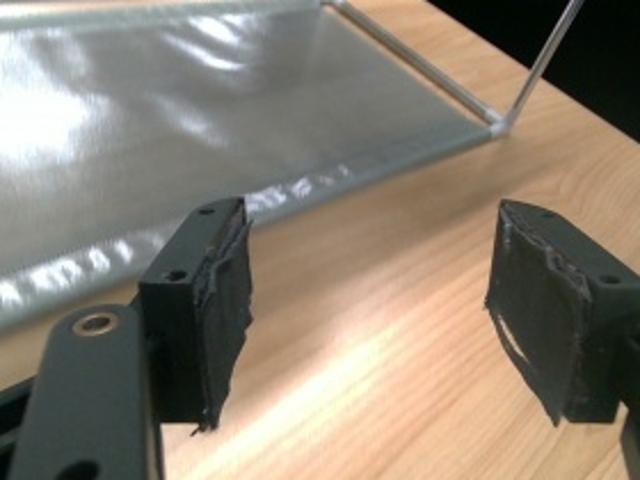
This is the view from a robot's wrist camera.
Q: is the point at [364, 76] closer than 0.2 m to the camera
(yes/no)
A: no
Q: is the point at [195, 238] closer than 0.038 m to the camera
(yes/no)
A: no
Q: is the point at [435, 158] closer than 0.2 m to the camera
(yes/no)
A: no
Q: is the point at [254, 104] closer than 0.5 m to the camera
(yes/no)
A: yes
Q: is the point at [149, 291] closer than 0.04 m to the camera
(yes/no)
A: no
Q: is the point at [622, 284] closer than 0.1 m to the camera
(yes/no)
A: yes
